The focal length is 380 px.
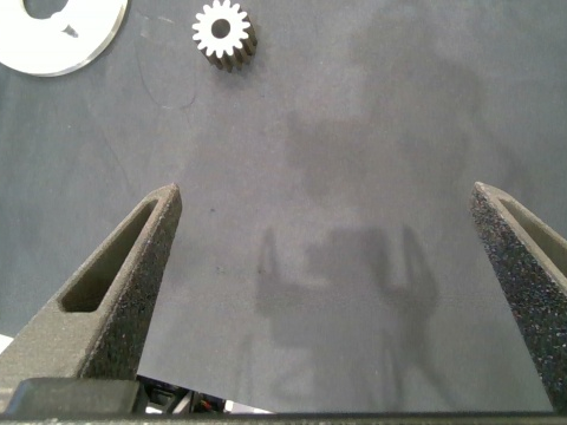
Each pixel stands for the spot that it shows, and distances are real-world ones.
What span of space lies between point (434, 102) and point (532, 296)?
8.42 inches

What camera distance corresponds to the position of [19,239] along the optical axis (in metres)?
0.320

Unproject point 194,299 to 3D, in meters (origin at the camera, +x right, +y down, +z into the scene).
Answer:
(-0.069, 0.067, 0.297)

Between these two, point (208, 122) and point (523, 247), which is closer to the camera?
point (523, 247)

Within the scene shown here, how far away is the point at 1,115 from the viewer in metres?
0.325

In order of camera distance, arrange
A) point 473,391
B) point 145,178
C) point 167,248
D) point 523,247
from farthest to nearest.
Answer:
point 145,178 → point 473,391 → point 167,248 → point 523,247

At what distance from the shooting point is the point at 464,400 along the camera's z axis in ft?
0.873

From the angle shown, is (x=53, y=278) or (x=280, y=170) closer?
(x=280, y=170)

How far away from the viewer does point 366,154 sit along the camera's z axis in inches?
11.03

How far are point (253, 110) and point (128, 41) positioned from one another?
11.9cm

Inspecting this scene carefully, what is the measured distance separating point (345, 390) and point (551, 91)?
258mm

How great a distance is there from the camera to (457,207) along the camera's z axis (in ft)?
0.885

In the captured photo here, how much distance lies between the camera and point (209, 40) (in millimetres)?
272

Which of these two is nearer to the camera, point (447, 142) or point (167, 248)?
point (167, 248)

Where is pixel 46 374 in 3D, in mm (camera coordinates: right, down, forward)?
(-41, 28, 67)

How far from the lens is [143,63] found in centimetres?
30.7

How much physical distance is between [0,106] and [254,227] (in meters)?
0.241

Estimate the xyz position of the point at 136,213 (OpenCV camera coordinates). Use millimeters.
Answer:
(-41, 0, 107)

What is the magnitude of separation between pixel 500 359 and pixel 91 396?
0.281 meters

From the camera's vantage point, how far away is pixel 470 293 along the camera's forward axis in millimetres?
267

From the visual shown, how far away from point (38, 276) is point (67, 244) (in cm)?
3.8

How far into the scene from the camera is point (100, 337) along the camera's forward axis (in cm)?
7.4

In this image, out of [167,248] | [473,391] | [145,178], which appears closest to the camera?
[167,248]
